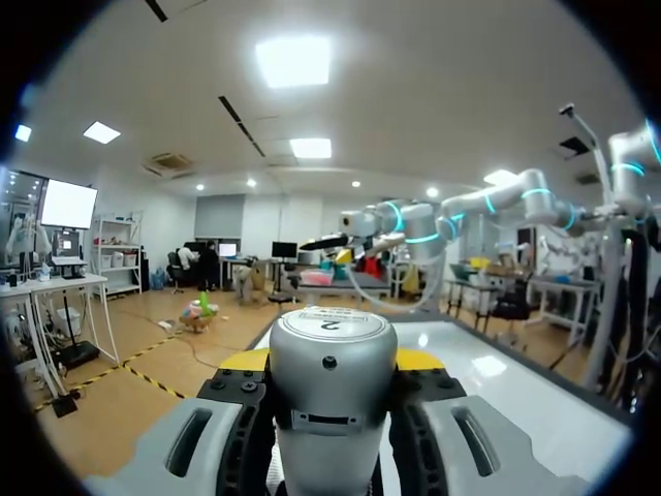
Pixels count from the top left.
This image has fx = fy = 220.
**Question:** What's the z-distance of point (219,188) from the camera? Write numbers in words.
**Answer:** fifteen feet

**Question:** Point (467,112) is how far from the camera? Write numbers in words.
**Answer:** six feet

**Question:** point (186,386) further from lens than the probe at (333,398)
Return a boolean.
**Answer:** true

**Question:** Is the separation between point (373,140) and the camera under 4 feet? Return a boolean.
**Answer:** false

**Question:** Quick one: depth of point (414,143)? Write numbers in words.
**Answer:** nine feet

